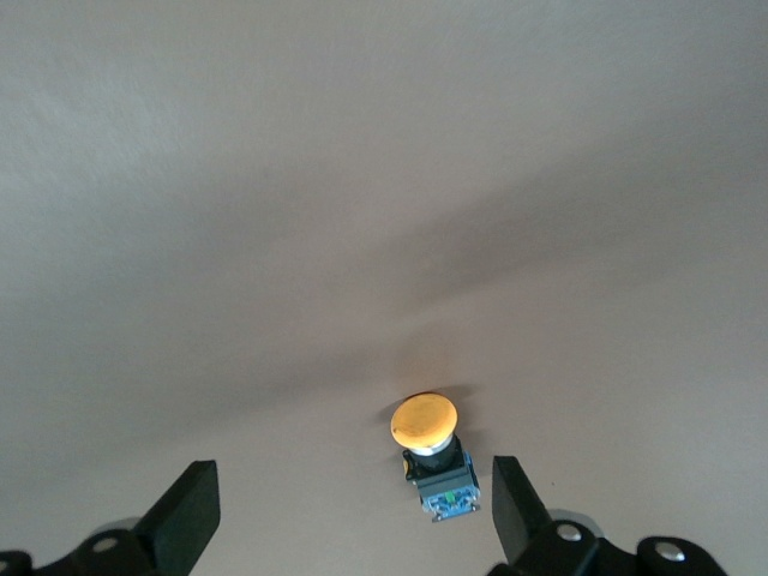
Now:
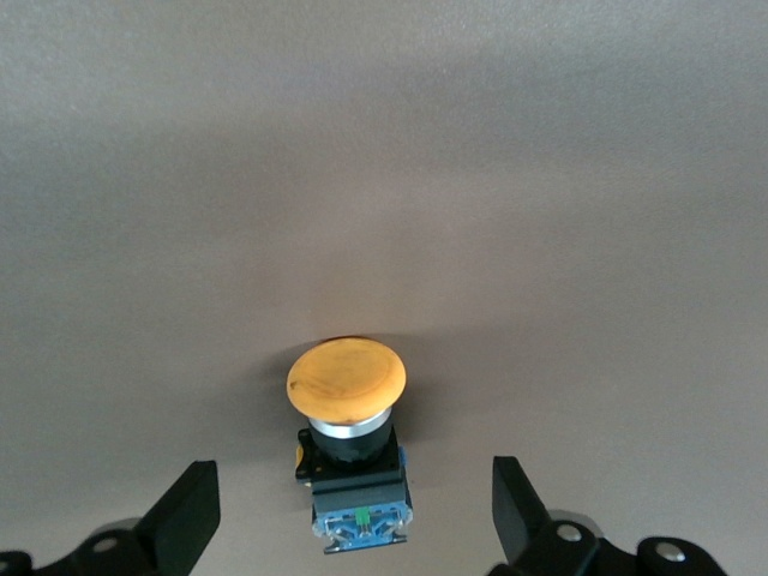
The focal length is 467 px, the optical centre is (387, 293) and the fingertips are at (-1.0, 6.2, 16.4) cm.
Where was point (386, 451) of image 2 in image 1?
[455, 457]
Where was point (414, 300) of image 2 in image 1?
[454, 367]
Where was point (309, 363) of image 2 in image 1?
[400, 415]
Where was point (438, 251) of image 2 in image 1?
[461, 337]
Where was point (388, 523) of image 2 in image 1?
[466, 499]
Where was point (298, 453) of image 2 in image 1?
[405, 465]
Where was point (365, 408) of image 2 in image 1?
[436, 438]
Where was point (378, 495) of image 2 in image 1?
[456, 483]
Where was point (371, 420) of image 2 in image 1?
[441, 443]
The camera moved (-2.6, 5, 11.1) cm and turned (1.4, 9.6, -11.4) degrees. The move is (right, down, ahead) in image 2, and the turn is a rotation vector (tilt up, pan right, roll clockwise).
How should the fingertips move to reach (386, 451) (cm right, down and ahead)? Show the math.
Match in image 1: (455, 457)
Lens distortion: small
With the camera's turn undone = (455, 457) rotated by (-1.4, -9.6, 11.4) degrees = (342, 472)
Parallax in x = 342 - 386 = -44 px
Pixels from centre = 342 - 387 = -45 px
Depth = (focal length * move right - pixels from centre * move ahead) / parallax = (467 * (-2.6) - (-45) * 11.1) / (-44) = (-1214.2 - (-499.5)) / (-44) = -714.7 / (-44) = 16.2 cm
Right of the camera = (x - centre x) * depth / focal length = (386 - 387) * 16.2 / 467 = 0.0 cm
Down from the camera = (y - centre y) * depth / focal length = (451 - 293) * 16.2 / 467 = 5.5 cm
Offset = (right, down, depth) - fingertips = (0.0, 5.5, 16.2) - (-1.0, 6.2, 16.4) = (1.0, -0.7, -0.2) cm
Between the fingers? yes
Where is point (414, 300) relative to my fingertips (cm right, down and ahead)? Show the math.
Match in image 1: (454, 367)
Lens distortion: small
With the camera's turn undone = (454, 367) rotated by (-1.4, -9.6, 11.4) degrees = (359, 382)
Parallax in y = 382 - 300 = 82 px
Pixels from centre = 382 - 293 = 89 px
Depth = (focal length * move down - pixels from centre * move ahead) / parallax = (467 * 5 - 89 * 11.1) / 82 = (2335 - 987.9) / 82 = 1347.1 / 82 = 16.4 cm
Right of the camera = (x - centre x) * depth / focal length = (414 - 387) * 16.4 / 467 = 0.9 cm
Down from the camera = (y - centre y) * depth / focal length = (300 - 293) * 16.4 / 467 = 0.2 cm
Offset = (right, down, depth) - fingertips = (0.9, 0.2, 16.4) - (-1.0, 6.2, 16.4) = (1.9, -6.0, 0.0) cm
Between the fingers? no
